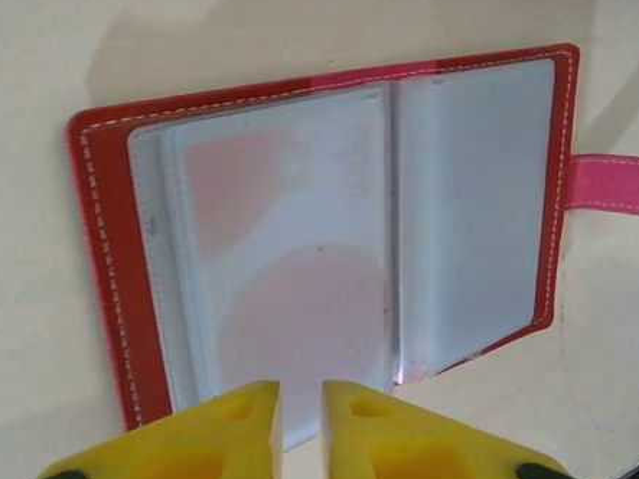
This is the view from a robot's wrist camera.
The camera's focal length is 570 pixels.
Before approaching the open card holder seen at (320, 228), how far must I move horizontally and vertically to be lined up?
Right 0.5 centimetres and up 0.2 centimetres
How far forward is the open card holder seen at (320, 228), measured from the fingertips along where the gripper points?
Roughly 5.9 centimetres
